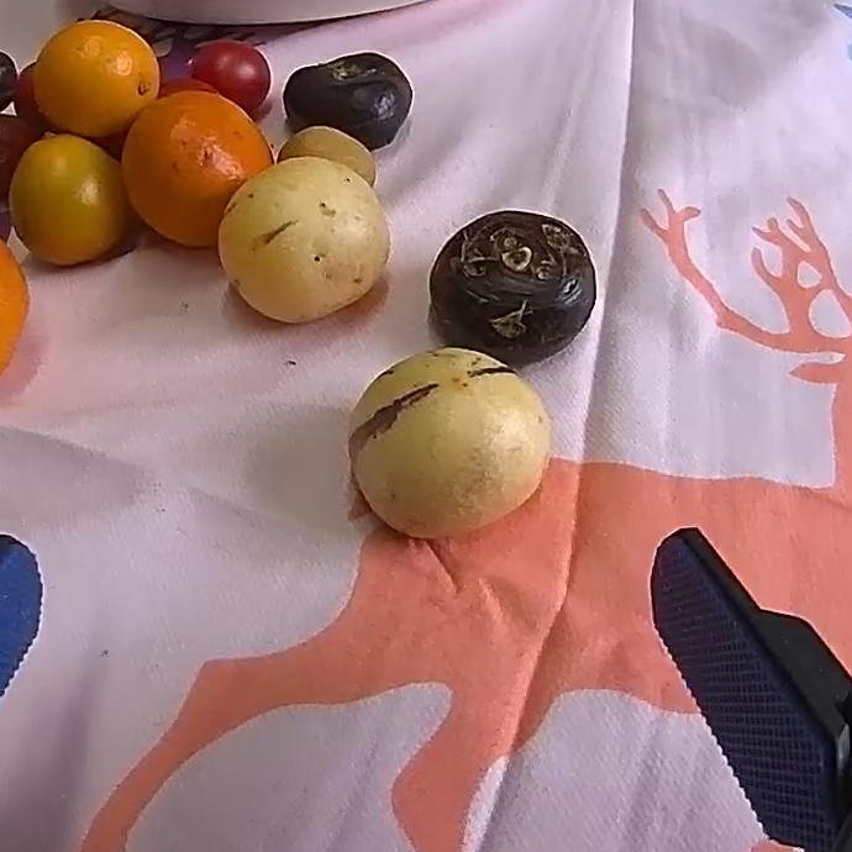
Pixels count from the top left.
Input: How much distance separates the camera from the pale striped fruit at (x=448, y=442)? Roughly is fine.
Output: about 5 inches
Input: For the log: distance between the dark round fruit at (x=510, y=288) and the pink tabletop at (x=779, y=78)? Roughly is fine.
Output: about 7 inches
